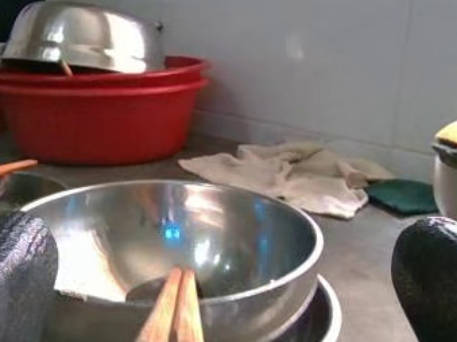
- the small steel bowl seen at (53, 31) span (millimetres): 175
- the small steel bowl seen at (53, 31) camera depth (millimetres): 612
